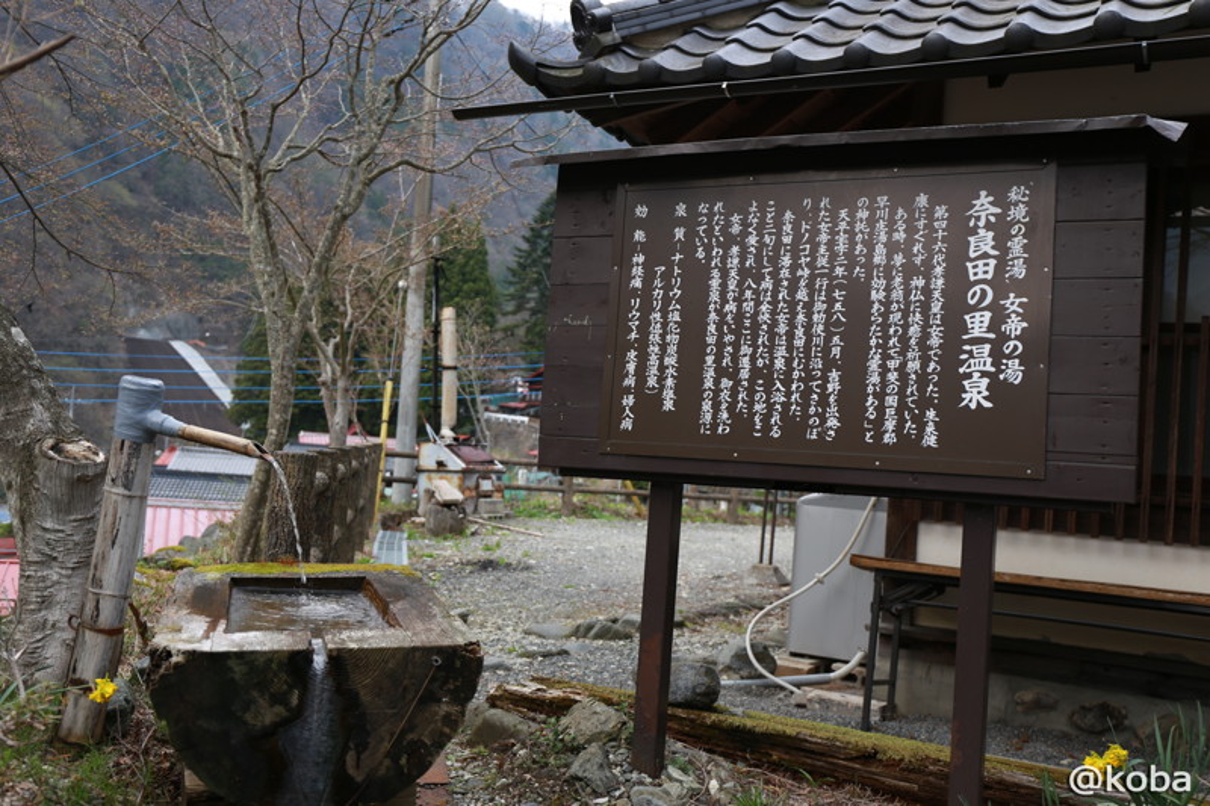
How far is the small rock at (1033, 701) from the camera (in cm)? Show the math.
Edges: (1013, 703), (1058, 698)
True span ≈ 26.0 cm
Span in the image = √((1058 − 1013)² + (703 − 698)²) = 45 px
Focal length ≈ 960 px
Depth = focal length × true span ÷ span in the image = 960 × 26.0 ÷ 45 = 554.7 cm
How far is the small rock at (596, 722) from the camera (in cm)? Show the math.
Edges: (559, 722), (627, 722)
True span ≈ 31.4 cm
Span in the image = 627 − 559 = 68 px
Depth = focal length × true span ÷ span in the image = 960 × 31.4 ÷ 68 = 443.3 cm
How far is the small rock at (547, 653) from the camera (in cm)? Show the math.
Edges: (517, 655), (570, 652)
True span ≈ 39.3 cm
Span in the image = √((570 − 517)² + (655 − 652)²) = 53 px
Depth = focal length × true span ÷ span in the image = 960 × 39.3 ÷ 53 = 711.8 cm
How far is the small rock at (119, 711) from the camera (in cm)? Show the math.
Edges: (127, 681), (107, 736)
True span ≈ 22.9 cm
Span in the image = √((127 − 107)² + (736 − 681)²) = 59 px
Depth = focal length × true span ÷ span in the image = 960 × 22.9 ÷ 59 = 372.6 cm
